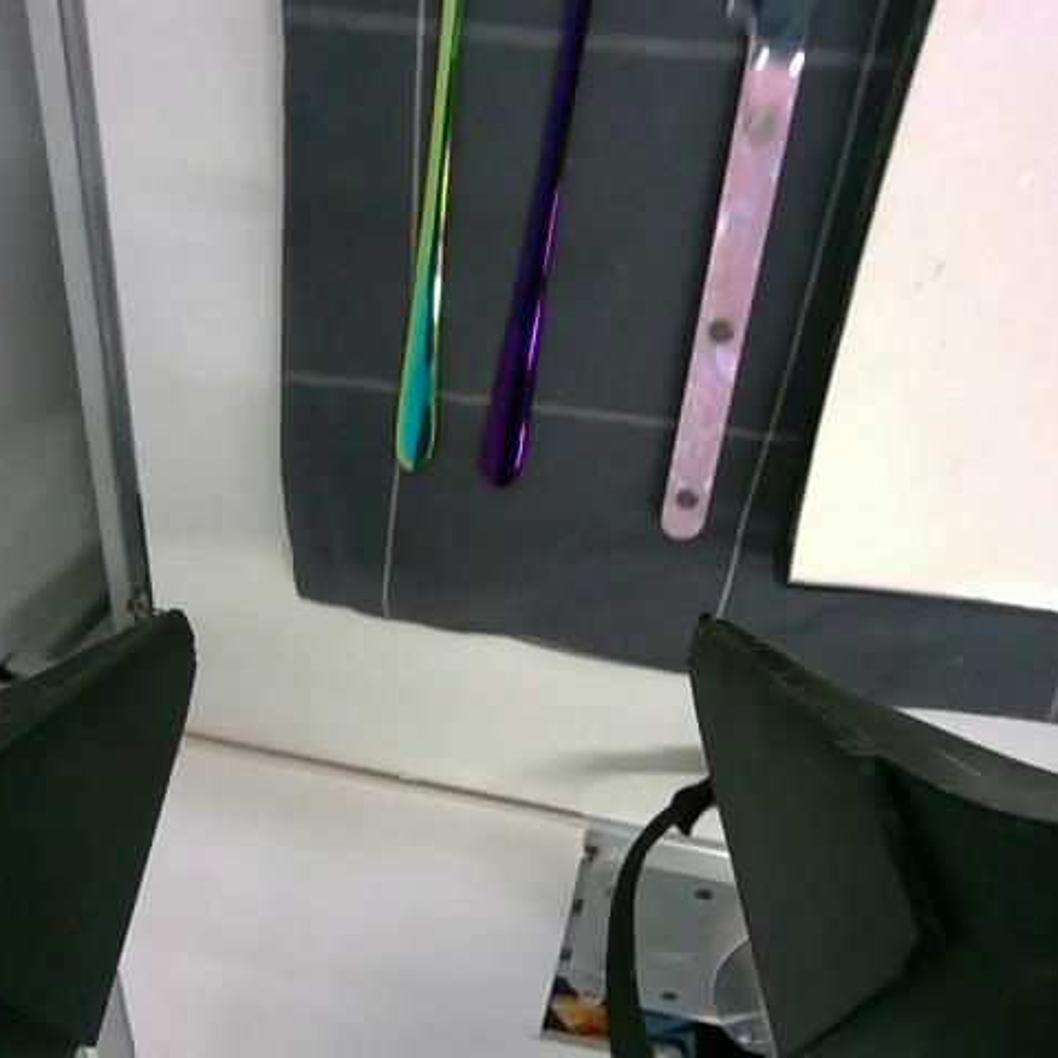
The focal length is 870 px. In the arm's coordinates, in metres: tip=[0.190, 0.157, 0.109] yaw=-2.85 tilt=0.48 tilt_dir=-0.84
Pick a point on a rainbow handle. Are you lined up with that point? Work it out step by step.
Rainbow handle: at (428, 289)
Spot straight below the gripper: (529, 442)
Offset right in the picture ≈ -0.027 m
Offset up in the picture ≈ 0.041 m
Picture right, in the arm's axes = (cos(yaw), sin(yaw)) = (cos(-2.85), sin(-2.85)) = (-0.958, -0.287)
Picture up, in the arm's axes = (-sin(yaw), cos(yaw)) = (0.287, -0.958)
Move = offset right × picture right + offset up × picture up = -0.027 × (-0.958, -0.287) + 0.041 × (0.287, -0.958) = (0.038, -0.032) m
New position = tip + move = (0.190, 0.157) + (0.038, -0.032) = (0.228, 0.125) m
Length of the move = √(0.038² + (-0.032)²) = 0.050 m
Lined up (within 0.02 m)? 0.050 ≥ 0.02, so no
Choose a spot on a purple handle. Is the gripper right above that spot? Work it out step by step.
Purple handle: at (534, 265)
Spot straight below the gripper: (529, 442)
Offset right in the picture ≈ 0.001 m
Offset up in the picture ≈ 0.048 m
Picture right, in the arm's axes = (cos(yaw), sin(yaw)) = (cos(-2.85), sin(-2.85)) = (-0.958, -0.287)
Picture up, in the arm's axes = (-sin(yaw), cos(yaw)) = (0.287, -0.958)
Move = offset right × picture right + offset up × picture up = 0.001 × (-0.958, -0.287) + 0.048 × (0.287, -0.958) = (0.013, -0.046) m
New position = tip + move = (0.190, 0.157) + (0.013, -0.046) = (0.203, 0.111) m
Length of the move = √(0.013² + (-0.046)²) = 0.048 m
Lined up (within 0.02 m)? 0.048 ≥ 0.02, so no
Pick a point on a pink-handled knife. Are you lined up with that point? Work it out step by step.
Pink-handled knife: at (732, 309)
Spot straight below the gripper: (529, 442)
Offset right in the picture ≈ 0.049 m
Offset up in the picture ≈ 0.039 m
Picture right, in the arm's axes = (cos(yaw), sin(yaw)) = (cos(-2.85), sin(-2.85)) = (-0.958, -0.287)
Picture up, in the arm's axes = (-sin(yaw), cos(yaw)) = (0.287, -0.958)
Move = offset right × picture right + offset up × picture up = 0.049 × (-0.958, -0.287) + 0.039 × (0.287, -0.958) = (-0.036, -0.051) m
New position = tip + move = (0.190, 0.157) + (-0.036, -0.051) = (0.154, 0.106) m
Length of the move = √((-0.036)² + (-0.051)²) = 0.062 m
Lined up (within 0.02 m)? 0.062 ≥ 0.02, so no
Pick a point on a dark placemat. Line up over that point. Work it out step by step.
Dark placemat: at (646, 532)
Spot straight below the gripper: (529, 442)
Offset right in the picture ≈ 0.033 m
Offset up in the picture ≈ -0.025 m
Picture right, in the arm's axes = (cos(yaw), sin(yaw)) = (cos(-2.85), sin(-2.85)) = (-0.958, -0.287)
Picture up, in the arm's axes = (-sin(yaw), cos(yaw)) = (0.287, -0.958)
Move = offset right × picture right + offset up × picture up = 0.033 × (-0.958, -0.287) + (-0.025) × (0.287, -0.958) = (-0.039, 0.014) m
New position = tip + move = (0.190, 0.157) + (-0.039, 0.014) = (0.151, 0.171) m
Length of the move = √((-0.039)² + 0.014²) = 0.041 m
Lined up to begin with (within 0.02 m)? 0.041 ≥ 0.02, so no
